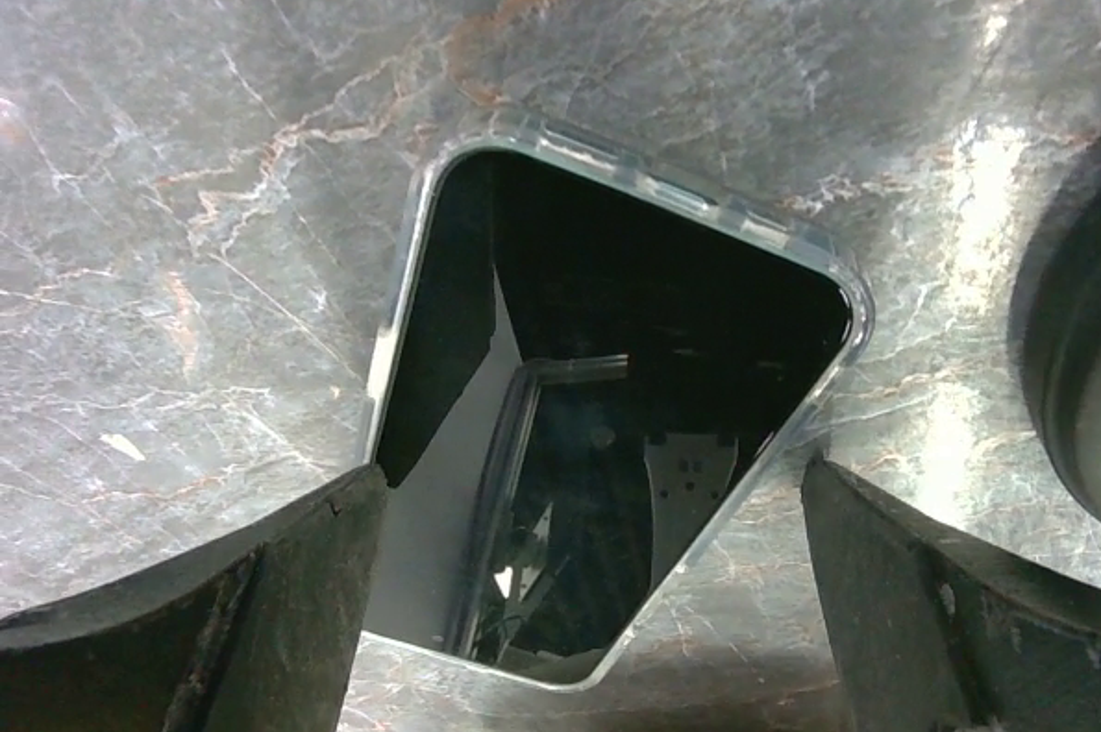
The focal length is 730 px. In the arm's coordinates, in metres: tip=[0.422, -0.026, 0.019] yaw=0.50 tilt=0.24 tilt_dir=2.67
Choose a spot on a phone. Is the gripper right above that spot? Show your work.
Phone: at (611, 422)
Going straight down, the gripper lands at: (596, 465)
Offset right in the image ≈ 0.002 m
Offset up in the image ≈ 0.012 m
Image right, in the arm's axes = (cos(yaw), sin(yaw)) = (cos(0.50), sin(0.50)) = (0.878, 0.479)
Image up, in the arm's axes = (-sin(yaw), cos(yaw)) = (-0.479, 0.878)
Move = offset right × image right + offset up × image up = 0.002 × (0.878, 0.479) + 0.012 × (-0.479, 0.878) = (-0.004, 0.011) m
New position = tip + move = (0.422, -0.026) + (-0.004, 0.011) = (0.418, -0.015) m
Length of the move = √((-0.004)² + 0.011²) = 0.012 m
Lined up (within 0.02 m)? 0.012 < 0.02, so yes
